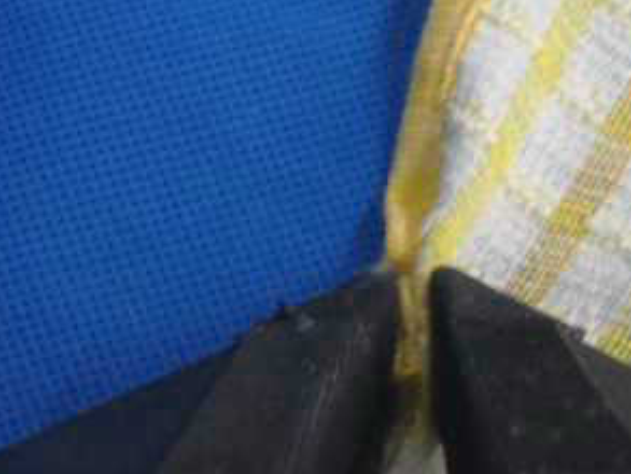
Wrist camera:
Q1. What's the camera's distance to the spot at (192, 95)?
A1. 0.165 m.

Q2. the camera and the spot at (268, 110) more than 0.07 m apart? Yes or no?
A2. Yes.

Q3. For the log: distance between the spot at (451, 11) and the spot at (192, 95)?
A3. 0.035 m.

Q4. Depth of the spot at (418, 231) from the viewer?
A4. 0.168 m.

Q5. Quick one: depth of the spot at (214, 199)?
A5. 0.161 m.

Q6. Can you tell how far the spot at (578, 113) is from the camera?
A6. 0.173 m.

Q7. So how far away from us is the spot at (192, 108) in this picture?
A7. 0.164 m.

